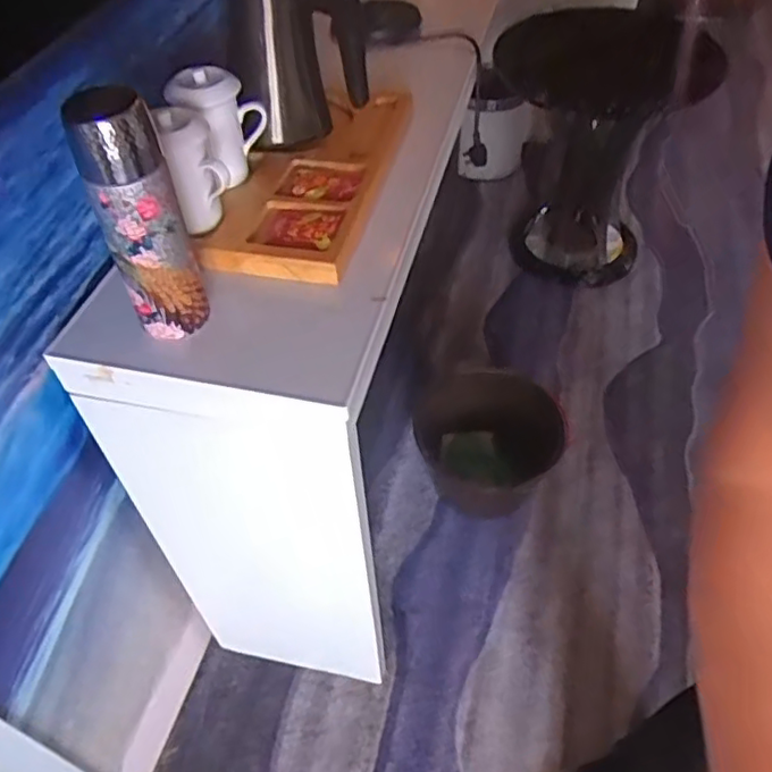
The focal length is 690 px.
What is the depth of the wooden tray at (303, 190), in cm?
81.0
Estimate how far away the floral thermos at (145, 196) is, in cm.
59.8
